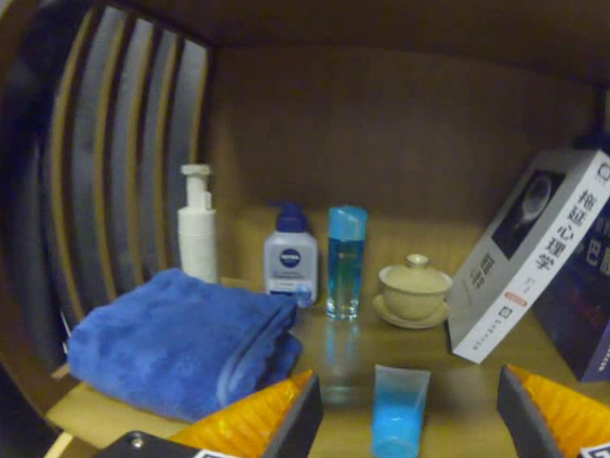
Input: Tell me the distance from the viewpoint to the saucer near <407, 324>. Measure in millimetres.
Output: 348 mm.
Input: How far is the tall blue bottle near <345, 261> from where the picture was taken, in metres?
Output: 0.368 m.
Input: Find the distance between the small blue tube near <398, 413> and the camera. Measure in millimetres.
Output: 195 mm.
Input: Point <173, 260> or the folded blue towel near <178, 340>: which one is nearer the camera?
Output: The folded blue towel near <178, 340>.
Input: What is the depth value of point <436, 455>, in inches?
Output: 7.1 in.
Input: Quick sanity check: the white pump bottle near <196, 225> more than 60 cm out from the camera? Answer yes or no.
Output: No.
